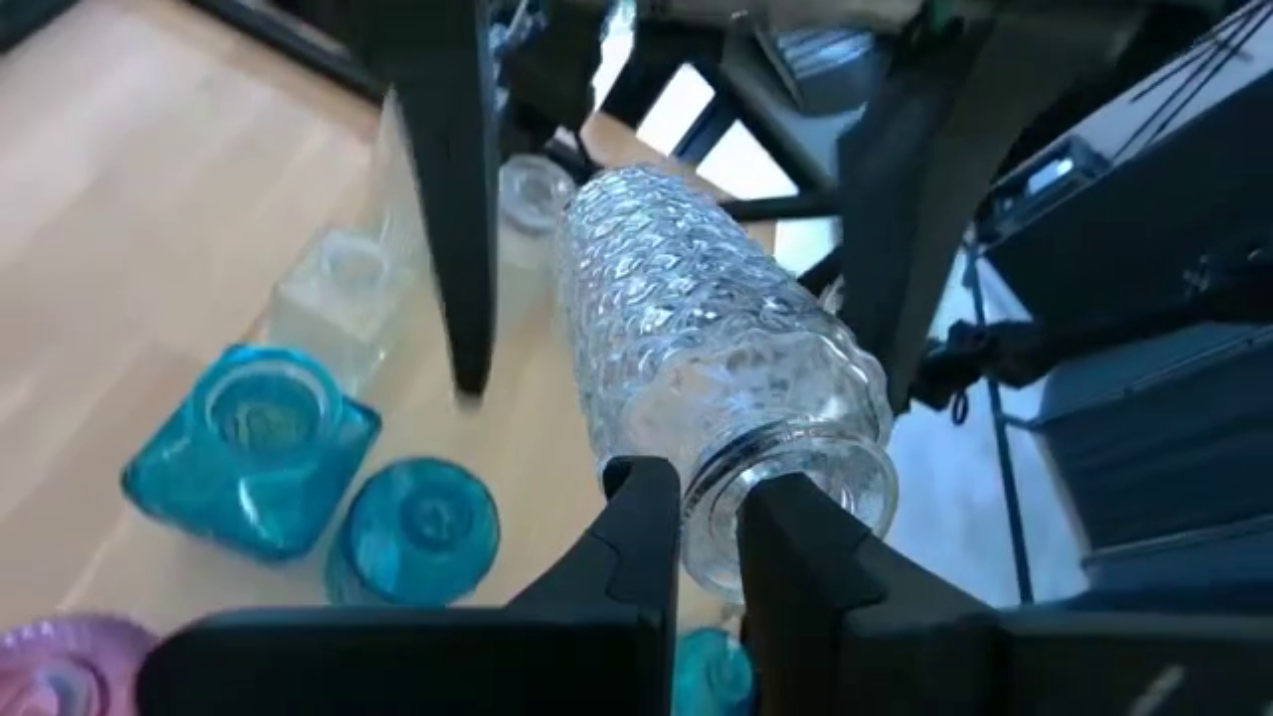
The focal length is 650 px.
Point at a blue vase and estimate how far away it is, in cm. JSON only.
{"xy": [241, 474], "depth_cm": 22.0}
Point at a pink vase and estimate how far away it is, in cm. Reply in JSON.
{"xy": [72, 655], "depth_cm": 19.1}
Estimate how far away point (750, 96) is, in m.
0.87
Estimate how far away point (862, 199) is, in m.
0.14
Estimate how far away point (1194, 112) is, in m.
2.54
